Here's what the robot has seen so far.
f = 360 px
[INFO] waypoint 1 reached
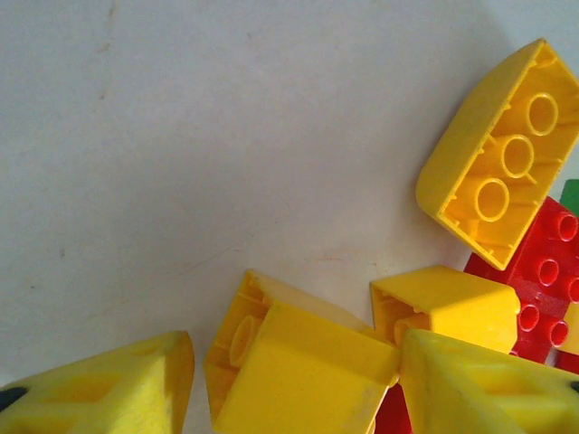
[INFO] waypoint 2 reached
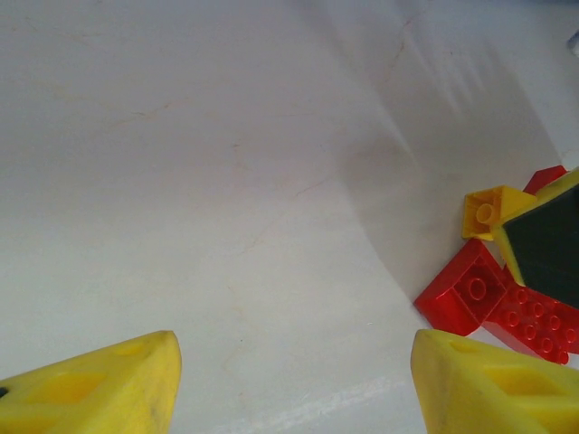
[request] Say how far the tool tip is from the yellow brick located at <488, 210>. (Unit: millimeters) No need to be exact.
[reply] About 188 millimeters.
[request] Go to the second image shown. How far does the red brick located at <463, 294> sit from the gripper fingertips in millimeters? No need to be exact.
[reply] About 158 millimeters.
